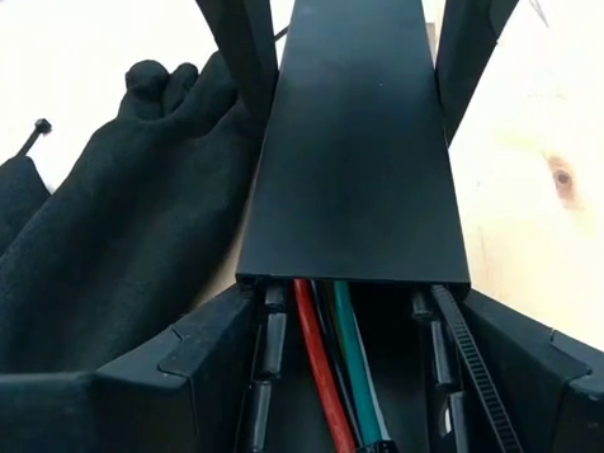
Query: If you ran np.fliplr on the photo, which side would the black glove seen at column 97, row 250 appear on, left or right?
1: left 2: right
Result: 2: right
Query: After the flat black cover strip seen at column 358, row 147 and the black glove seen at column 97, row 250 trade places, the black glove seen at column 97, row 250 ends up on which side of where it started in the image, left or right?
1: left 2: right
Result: 2: right
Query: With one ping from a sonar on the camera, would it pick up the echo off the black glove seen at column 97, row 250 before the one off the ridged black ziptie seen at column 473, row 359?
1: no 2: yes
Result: 1: no
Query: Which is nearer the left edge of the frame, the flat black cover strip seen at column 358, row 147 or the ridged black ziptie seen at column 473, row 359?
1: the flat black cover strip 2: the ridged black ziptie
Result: 1: the flat black cover strip
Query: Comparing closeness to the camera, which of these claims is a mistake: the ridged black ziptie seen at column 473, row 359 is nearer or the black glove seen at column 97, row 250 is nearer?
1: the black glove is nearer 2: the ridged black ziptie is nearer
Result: 1: the black glove is nearer
